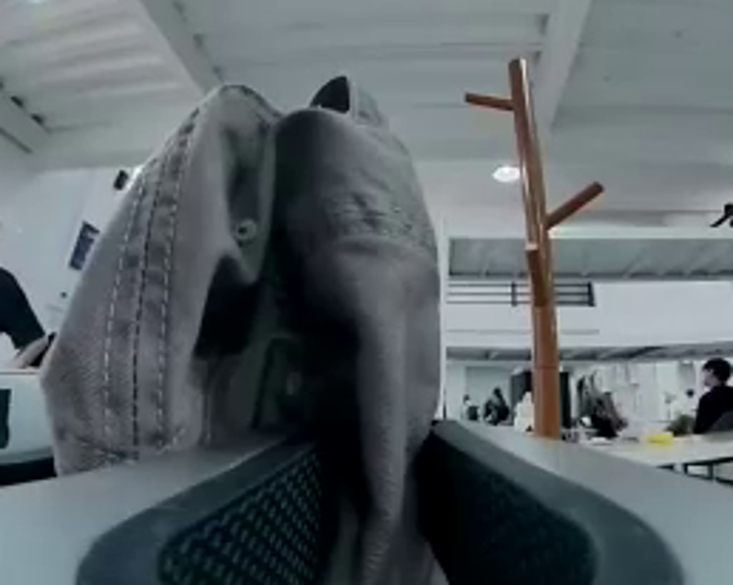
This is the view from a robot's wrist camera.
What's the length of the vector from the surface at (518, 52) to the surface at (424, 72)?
0.54 m
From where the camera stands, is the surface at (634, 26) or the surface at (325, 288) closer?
the surface at (325, 288)
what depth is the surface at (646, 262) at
1.84 m
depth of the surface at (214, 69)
2.29 m
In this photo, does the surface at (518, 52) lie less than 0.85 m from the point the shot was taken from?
no
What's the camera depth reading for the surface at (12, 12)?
1.79 m
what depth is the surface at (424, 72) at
2.19 m
